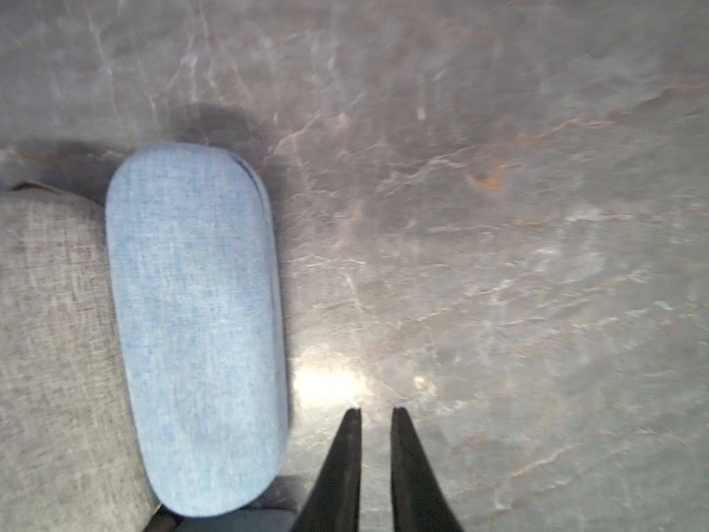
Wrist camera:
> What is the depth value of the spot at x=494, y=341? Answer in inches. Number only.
6.8
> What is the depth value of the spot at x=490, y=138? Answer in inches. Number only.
5.9
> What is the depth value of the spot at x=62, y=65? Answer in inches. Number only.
5.5
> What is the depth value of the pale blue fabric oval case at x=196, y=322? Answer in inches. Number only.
5.0
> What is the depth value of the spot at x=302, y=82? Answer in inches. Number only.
5.6
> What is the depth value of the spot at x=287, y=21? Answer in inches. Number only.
5.4
